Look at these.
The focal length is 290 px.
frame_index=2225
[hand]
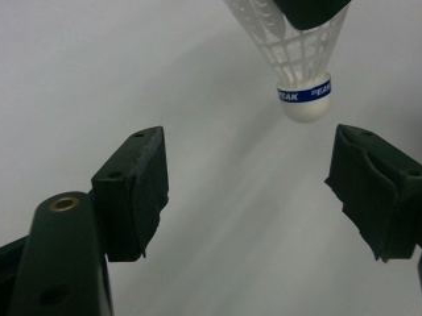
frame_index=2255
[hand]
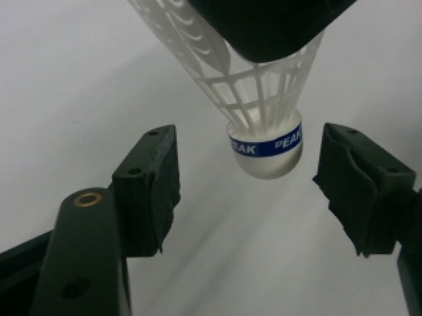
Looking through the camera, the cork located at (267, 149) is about 9 cm away.
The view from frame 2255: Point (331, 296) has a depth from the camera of 15 cm.
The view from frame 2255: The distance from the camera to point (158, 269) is 14 cm.
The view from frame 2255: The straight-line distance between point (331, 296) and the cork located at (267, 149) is 11 cm.
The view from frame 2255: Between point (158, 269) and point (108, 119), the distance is 9 cm.
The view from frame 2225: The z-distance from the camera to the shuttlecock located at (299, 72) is 12 cm.
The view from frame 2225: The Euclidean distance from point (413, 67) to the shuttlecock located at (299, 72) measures 23 cm.
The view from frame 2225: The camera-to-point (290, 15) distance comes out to 9 cm.
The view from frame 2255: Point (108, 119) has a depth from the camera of 17 cm.
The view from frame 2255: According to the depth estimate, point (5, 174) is 14 cm from the camera.
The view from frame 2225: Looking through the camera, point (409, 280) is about 17 cm away.
